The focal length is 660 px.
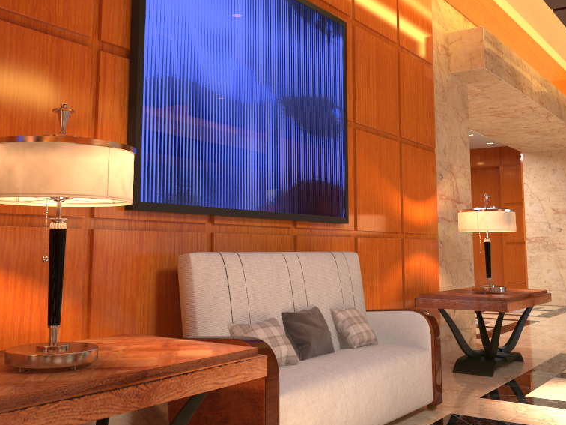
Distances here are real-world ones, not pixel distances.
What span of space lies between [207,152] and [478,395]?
2496 mm

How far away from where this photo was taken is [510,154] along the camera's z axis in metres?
13.7

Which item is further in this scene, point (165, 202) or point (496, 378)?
point (496, 378)

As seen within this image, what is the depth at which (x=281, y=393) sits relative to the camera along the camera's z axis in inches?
110

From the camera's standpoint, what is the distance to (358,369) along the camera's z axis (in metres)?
3.34

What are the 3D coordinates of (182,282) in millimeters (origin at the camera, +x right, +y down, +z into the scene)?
(-462, 321, 3070)

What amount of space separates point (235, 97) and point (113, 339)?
1581mm

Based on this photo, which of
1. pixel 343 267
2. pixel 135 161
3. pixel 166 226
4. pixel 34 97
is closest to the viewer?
pixel 34 97

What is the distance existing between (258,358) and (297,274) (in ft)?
4.34

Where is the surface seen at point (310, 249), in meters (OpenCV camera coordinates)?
(0.18, 0.24, 4.33)

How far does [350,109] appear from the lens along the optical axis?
484 centimetres

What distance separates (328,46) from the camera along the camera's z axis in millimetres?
4508

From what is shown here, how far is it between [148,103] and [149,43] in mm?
294

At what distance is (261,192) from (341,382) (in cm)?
119

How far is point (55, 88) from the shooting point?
8.99 feet

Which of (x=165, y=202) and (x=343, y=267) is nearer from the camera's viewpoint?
(x=165, y=202)

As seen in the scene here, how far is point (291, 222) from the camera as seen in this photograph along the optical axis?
13.7 feet

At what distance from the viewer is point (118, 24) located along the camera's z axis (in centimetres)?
302

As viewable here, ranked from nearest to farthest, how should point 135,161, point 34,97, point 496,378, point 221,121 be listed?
point 34,97 → point 135,161 → point 221,121 → point 496,378

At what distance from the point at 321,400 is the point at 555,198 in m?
10.2

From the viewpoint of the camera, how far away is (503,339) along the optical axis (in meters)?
7.20

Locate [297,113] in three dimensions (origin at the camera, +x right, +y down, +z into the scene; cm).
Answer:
(9, -63, 416)

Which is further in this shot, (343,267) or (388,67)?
(388,67)
